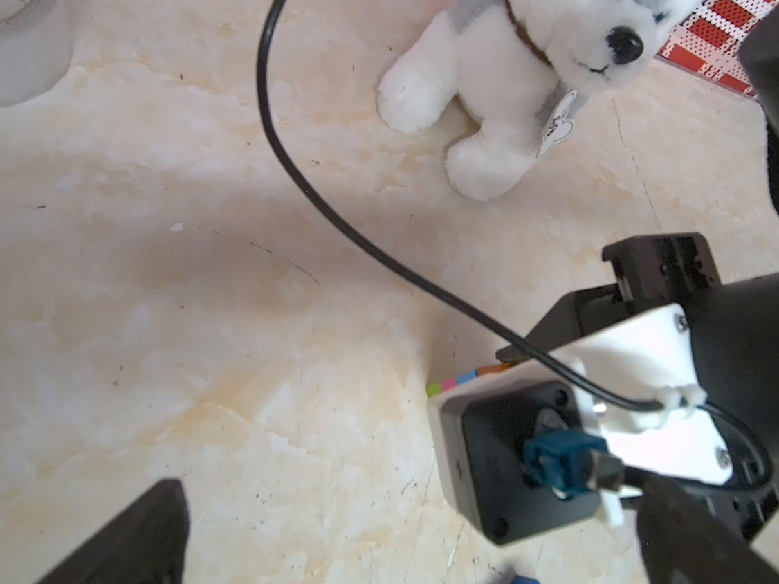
The gripper's remaining advance to be level with the husky plush is 8.8 in.
In the camera picture, the vertical way to aim at the husky plush is up.
Relative to my fingers, the husky plush is on my right.
